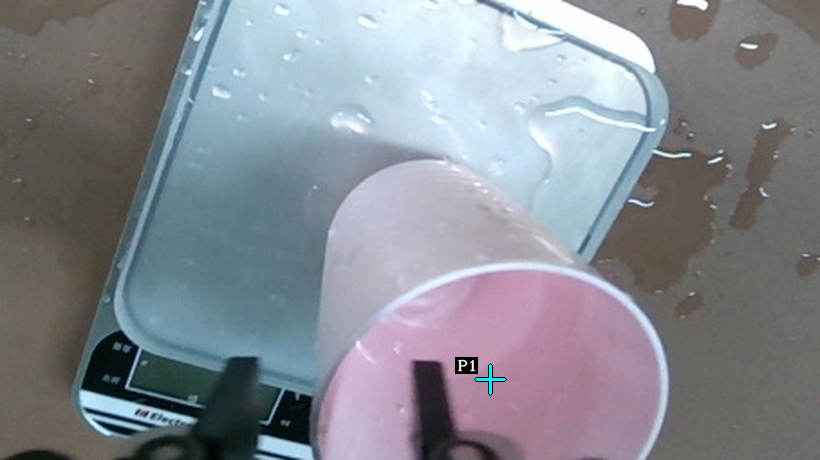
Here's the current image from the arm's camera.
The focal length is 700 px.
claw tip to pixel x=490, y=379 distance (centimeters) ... 5.4
